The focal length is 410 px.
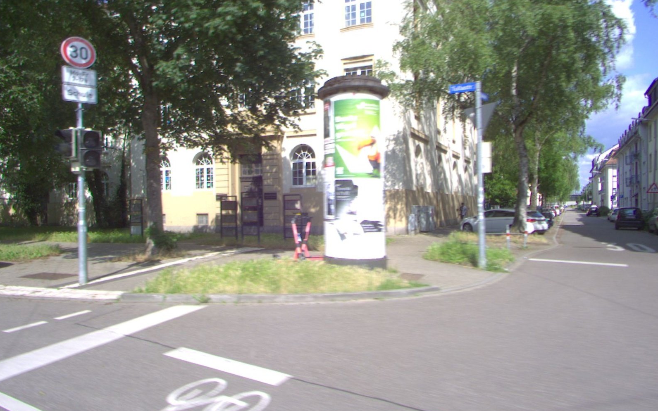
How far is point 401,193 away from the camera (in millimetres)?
20833

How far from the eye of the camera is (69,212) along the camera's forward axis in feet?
123

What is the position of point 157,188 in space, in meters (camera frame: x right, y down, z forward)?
(-5.03, -0.47, 11.71)

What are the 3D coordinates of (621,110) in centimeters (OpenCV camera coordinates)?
(1809, -569, 2597)

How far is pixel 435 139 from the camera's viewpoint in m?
26.8

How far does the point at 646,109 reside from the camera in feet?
154

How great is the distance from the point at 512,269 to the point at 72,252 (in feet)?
45.6

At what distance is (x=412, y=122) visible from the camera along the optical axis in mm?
22894

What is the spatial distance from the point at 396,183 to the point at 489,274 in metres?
11.8

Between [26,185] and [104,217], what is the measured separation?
32.8 feet

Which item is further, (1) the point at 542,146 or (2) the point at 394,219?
(1) the point at 542,146

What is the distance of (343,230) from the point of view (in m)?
8.78

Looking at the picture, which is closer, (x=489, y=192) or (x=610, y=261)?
(x=610, y=261)

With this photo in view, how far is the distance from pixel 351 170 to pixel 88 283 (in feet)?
19.4

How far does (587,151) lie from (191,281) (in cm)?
4227

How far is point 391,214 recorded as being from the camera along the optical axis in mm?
20976

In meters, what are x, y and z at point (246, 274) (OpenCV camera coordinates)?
(-1.47, 1.20, 7.24)

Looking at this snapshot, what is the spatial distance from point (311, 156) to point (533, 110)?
44.0 feet

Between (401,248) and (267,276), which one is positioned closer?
(267,276)

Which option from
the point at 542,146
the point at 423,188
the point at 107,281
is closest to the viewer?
the point at 107,281

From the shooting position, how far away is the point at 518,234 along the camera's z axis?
18123 mm

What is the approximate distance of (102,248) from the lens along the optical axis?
14.7 m

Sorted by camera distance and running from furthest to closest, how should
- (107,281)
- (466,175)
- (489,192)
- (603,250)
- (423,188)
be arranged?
1. (489,192)
2. (466,175)
3. (423,188)
4. (603,250)
5. (107,281)
